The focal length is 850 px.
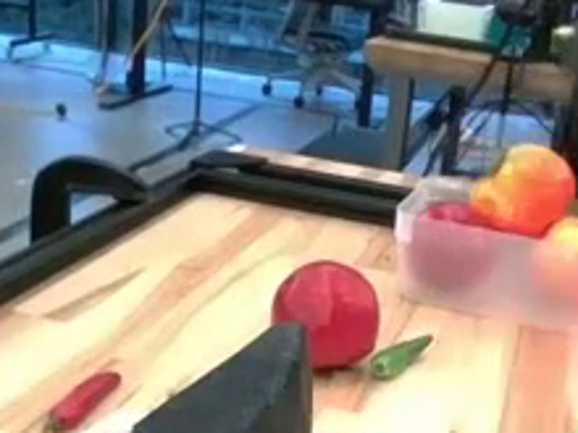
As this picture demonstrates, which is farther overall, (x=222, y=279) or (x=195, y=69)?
(x=195, y=69)

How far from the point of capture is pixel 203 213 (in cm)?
77.2

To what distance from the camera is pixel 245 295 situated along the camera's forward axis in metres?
0.615

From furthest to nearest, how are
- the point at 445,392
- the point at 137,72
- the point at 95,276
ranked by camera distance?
the point at 137,72 → the point at 95,276 → the point at 445,392

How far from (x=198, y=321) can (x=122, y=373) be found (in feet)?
0.267

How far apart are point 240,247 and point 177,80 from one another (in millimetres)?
3969

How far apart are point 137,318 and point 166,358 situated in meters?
0.056

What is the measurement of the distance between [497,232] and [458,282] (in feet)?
0.160

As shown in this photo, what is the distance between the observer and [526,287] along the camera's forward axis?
58.9 centimetres

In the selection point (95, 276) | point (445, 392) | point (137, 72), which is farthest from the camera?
point (137, 72)

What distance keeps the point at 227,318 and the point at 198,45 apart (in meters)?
3.905

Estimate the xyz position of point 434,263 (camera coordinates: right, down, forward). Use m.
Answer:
(0.107, 0.034, 0.610)

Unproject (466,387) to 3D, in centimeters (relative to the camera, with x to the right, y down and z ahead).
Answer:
(10.8, 10.4, 50.9)

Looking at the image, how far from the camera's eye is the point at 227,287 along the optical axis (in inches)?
24.51

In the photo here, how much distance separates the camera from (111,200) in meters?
0.761

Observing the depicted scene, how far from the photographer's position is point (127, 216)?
2.348ft

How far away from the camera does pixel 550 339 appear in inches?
22.71

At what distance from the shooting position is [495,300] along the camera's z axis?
601 millimetres

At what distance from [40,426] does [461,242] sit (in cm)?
30.4

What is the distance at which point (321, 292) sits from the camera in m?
0.501

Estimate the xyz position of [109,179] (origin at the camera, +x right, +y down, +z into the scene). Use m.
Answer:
(-0.147, -0.031, 0.728)

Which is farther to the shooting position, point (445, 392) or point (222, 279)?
point (222, 279)
